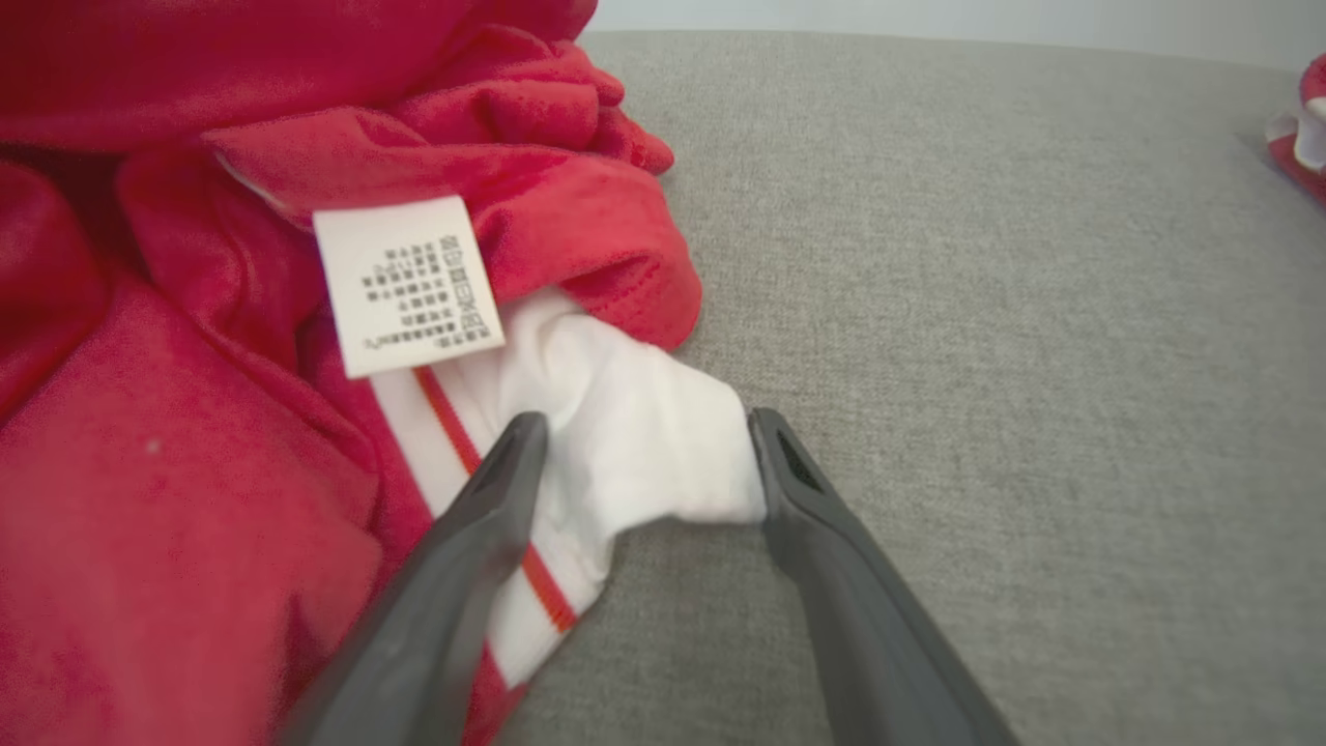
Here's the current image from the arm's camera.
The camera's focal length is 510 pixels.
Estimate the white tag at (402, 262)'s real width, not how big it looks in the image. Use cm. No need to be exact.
3 centimetres
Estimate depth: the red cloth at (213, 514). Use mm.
67 millimetres
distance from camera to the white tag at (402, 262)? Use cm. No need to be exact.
9 centimetres
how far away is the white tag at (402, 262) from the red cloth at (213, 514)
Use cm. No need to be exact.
5 centimetres
